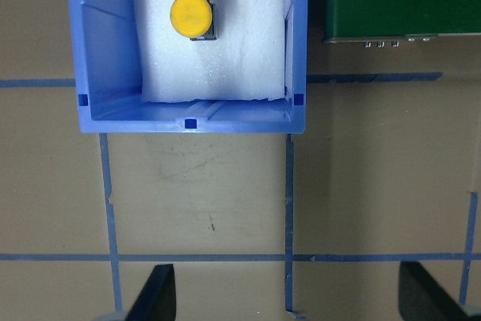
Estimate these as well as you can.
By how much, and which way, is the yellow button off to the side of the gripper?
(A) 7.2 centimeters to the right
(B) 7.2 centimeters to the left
B
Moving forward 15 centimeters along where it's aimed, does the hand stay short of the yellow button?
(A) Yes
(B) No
A
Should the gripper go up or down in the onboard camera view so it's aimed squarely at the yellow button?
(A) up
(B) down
A
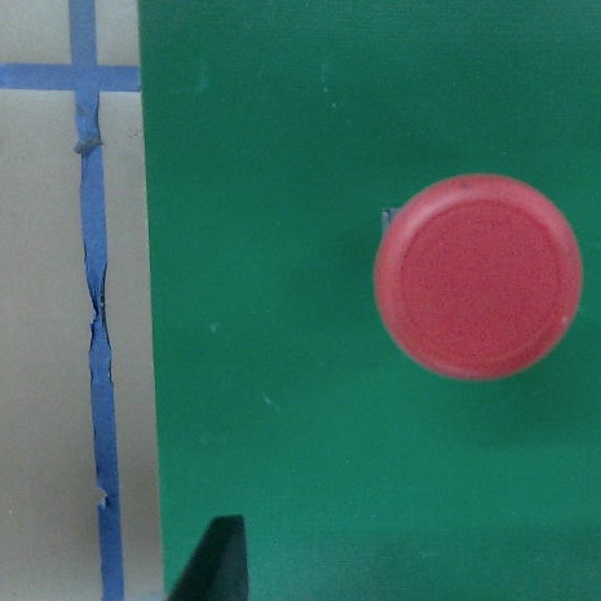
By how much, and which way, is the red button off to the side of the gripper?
1.3 centimeters to the right
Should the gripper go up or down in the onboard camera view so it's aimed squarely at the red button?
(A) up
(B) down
A
